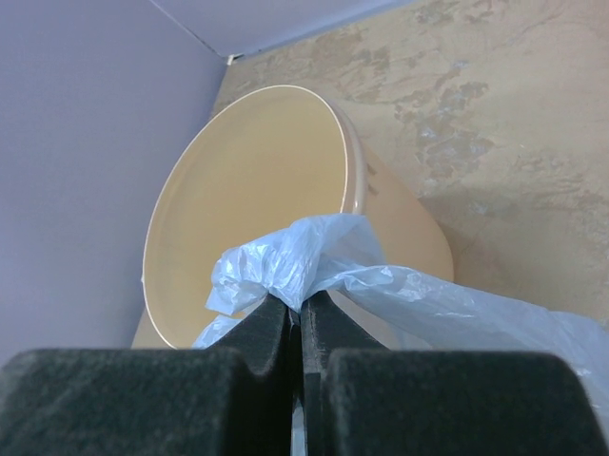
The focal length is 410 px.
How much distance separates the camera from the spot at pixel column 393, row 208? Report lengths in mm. 331 millimeters
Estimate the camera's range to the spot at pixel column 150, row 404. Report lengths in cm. 3.1 centimeters
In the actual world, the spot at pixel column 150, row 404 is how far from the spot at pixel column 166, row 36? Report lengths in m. 0.978 meters
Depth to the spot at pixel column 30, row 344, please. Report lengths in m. 0.700 meters
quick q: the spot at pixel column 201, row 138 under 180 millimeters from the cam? no
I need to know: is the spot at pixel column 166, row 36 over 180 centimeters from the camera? no
